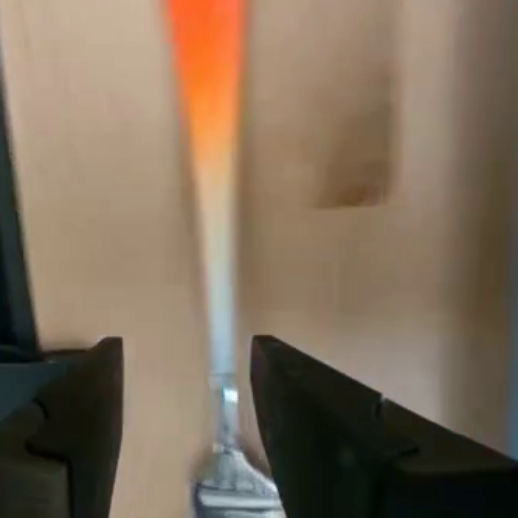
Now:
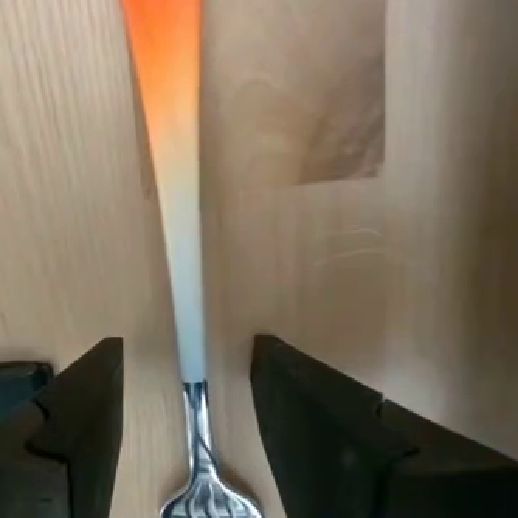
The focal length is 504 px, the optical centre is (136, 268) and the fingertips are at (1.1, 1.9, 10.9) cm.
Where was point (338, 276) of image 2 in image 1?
[353, 283]
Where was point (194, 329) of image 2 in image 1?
[225, 323]
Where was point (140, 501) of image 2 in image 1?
[175, 472]
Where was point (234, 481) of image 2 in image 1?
[255, 460]
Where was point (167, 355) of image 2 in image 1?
[201, 345]
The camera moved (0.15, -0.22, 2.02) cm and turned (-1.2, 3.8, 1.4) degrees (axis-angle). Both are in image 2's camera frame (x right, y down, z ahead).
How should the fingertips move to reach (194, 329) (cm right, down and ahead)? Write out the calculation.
Same point in image 1: (225, 323)
Lens distortion: small
Corrected for the turn = (225, 323) rotated by (1.2, -3.8, -1.4) degrees = (192, 310)
Shift in y = 310 - 329 = -19 px
Pixels from centre = 310 - 268 = 42 px
Depth = (focal length * move down - pixels from centre * move ahead) / shift = (504 * (-0.22) - 42 * 2.02) / (-19) = (-110.88 - 84.84) / (-19) = -195.72 / (-19) = 10.3 cm
Right of the camera = (x - centre x) * depth / focal length = (194 - 136) * 10.3 / 504 = 1.2 cm
Down from the camera = (y - centre y) * depth / focal length = (329 - 268) * 10.3 / 504 = 1.2 cm
From the fingertips = (right, down, depth) - fingertips = (1.2, 1.2, 10.3) - (1.1, 1.9, 10.9) = (0.1, -0.7, -0.6) cm
Would closing now pinch that exact spot? yes
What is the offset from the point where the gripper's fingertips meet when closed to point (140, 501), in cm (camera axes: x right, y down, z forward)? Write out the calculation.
Same point in image 1: (175, 472)
Lens distortion: small
Corrected for the turn = (175, 472) rotated by (1.2, -3.8, -1.4) degrees = (146, 459)
Shift in y = 459 - 501 = -42 px
Pixels from centre = 459 - 268 = 191 px
Depth = (focal length * move down - pixels from centre * move ahead) / shift = (504 * (-0.22) - 191 * 2.02) / (-42) = (-110.88 - 385.82) / (-42) = -496.7 / (-42) = 11.8 cm
Right of the camera = (x - centre x) * depth / focal length = (140 - 136) * 11.8 / 504 = 0.1 cm
Down from the camera = (y - centre y) * depth / focal length = (501 - 268) * 11.8 / 504 = 5.5 cm
From the fingertips = (right, down, depth) - fingertips = (0.1, 5.5, 11.8) - (1.1, 1.9, 10.9) = (-1.0, 3.6, 0.9) cm
Would closing now pinch that exact spot? no
